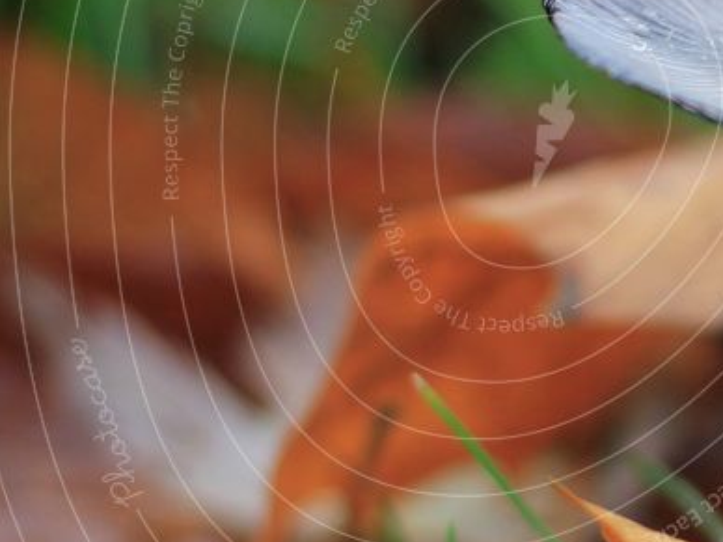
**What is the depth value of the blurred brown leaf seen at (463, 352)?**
15.2 cm

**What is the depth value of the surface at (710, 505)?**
14.8 cm

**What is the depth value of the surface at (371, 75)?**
16.8 cm

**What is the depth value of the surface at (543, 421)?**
15.2 cm

